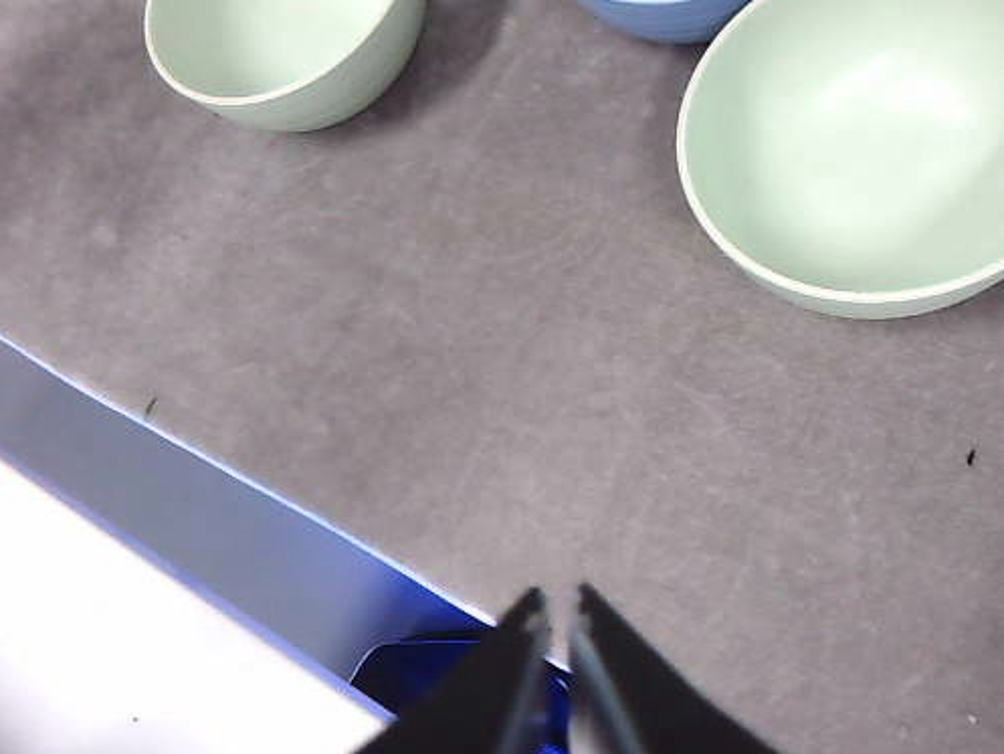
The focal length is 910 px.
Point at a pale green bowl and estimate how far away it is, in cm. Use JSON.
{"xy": [281, 31], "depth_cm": 45.9}
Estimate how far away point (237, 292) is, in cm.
42.4
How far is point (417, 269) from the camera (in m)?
0.400
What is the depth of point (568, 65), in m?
0.411
